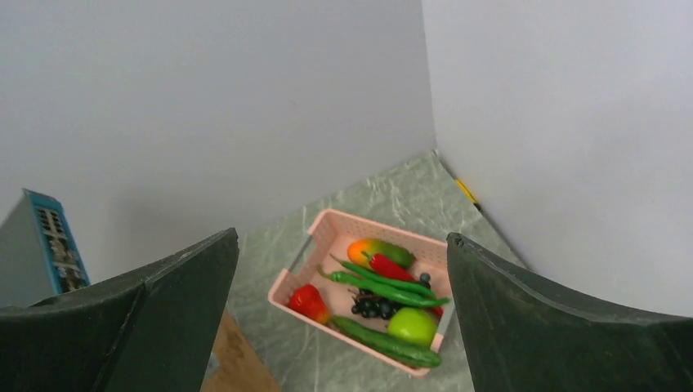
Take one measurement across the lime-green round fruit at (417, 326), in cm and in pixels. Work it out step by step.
Physical span ≈ 6.7 cm
Edges: (391, 318), (435, 332)
Span in the image = √((435 − 391)² + (332 − 318)²) = 46 px
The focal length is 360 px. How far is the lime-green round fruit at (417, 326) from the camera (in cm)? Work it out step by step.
Depth = focal length × physical span / span in the image = 360 × 6.7 / 46 = 52.4 cm
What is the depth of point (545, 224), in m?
0.52
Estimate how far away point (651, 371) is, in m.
0.05
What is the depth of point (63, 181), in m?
0.60
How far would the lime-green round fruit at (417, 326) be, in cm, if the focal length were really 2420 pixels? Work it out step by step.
Depth = focal length × physical span / span in the image = 2420 × 6.7 / 46 = 352.5 cm
